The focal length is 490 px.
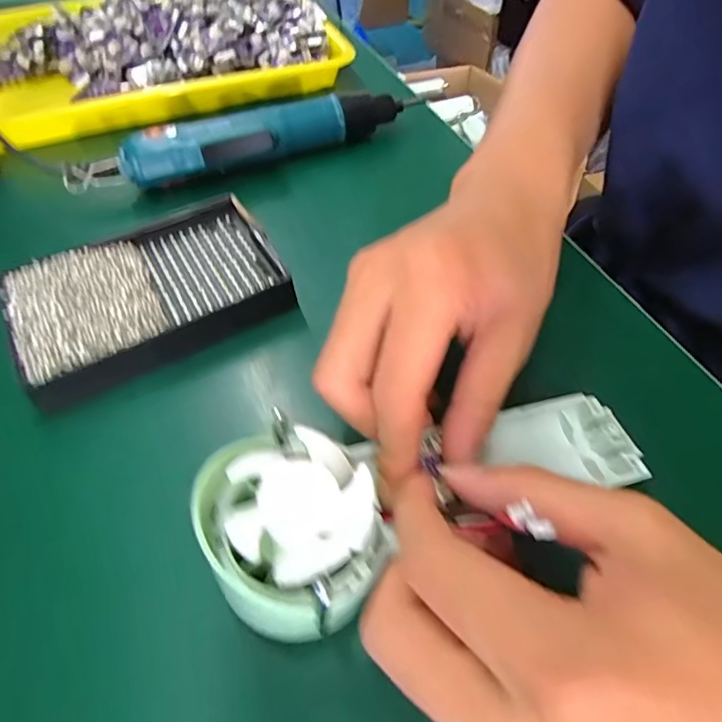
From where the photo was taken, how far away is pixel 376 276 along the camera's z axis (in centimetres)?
18.7

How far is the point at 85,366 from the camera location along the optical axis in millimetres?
239

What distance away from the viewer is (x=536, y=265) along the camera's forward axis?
195mm

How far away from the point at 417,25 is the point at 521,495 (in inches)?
97.93

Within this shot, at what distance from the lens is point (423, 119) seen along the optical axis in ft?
1.285

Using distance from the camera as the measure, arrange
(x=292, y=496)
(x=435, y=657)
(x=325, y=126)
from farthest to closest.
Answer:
(x=325, y=126), (x=292, y=496), (x=435, y=657)

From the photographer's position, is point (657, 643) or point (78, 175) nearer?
point (657, 643)

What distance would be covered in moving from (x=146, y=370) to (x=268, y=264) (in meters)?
0.087

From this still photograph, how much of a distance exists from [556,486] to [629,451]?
0.249 ft

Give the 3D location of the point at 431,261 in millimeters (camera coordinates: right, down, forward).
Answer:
(24, -34, 165)

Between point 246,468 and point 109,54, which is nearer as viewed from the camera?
point 246,468

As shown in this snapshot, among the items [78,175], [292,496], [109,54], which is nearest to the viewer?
[292,496]

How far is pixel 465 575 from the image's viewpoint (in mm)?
130

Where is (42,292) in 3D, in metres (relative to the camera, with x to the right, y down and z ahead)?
(-0.166, -0.036, 0.260)

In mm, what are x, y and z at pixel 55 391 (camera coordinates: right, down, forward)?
(-144, 14, 237)

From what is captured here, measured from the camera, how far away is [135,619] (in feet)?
1.899

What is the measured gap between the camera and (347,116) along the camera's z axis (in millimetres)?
376

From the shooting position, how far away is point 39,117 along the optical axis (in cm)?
37.5

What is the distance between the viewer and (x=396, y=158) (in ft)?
1.279

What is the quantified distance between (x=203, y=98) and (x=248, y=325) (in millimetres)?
248

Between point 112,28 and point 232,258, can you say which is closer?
point 232,258

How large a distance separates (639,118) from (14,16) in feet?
1.907

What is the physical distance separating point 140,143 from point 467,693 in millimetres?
354
